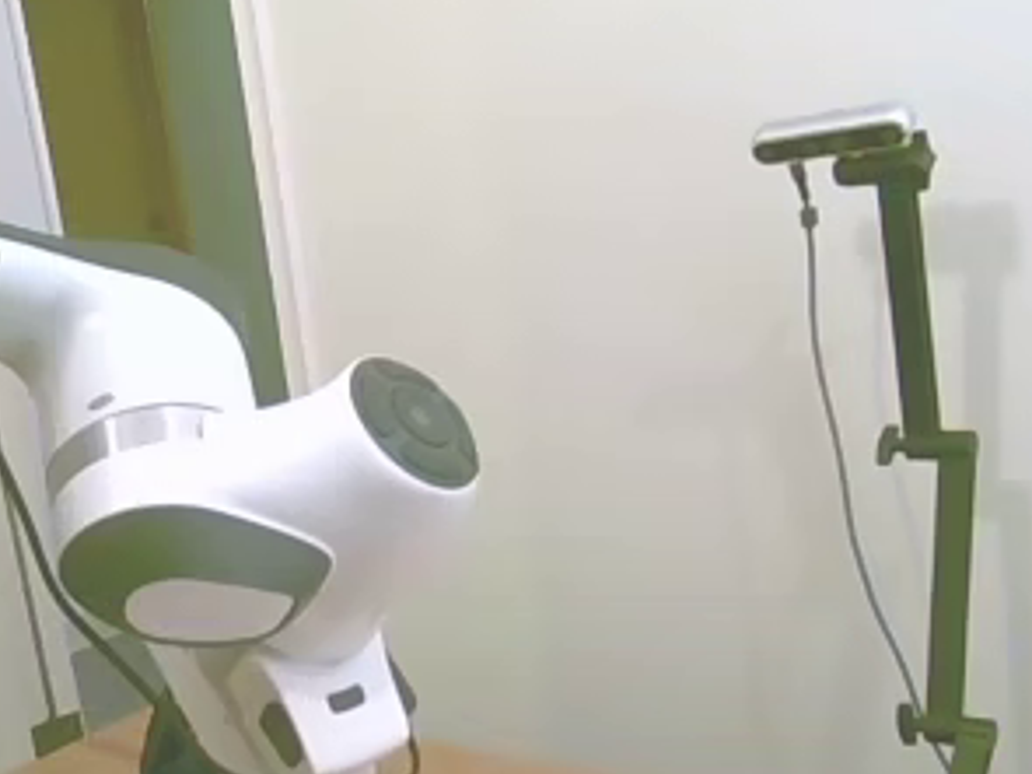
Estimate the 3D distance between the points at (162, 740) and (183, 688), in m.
0.058
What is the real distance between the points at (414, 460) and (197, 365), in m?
0.101
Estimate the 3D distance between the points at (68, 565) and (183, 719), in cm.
22.4
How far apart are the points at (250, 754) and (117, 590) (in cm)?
18.2
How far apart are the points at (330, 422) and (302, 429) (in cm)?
1.2
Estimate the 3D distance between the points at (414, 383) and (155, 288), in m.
0.120
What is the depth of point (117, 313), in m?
0.586
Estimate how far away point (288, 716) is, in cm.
64.4
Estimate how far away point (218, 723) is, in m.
0.717
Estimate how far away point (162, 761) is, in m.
0.785
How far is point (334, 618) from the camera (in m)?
0.621
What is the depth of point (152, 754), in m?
0.791
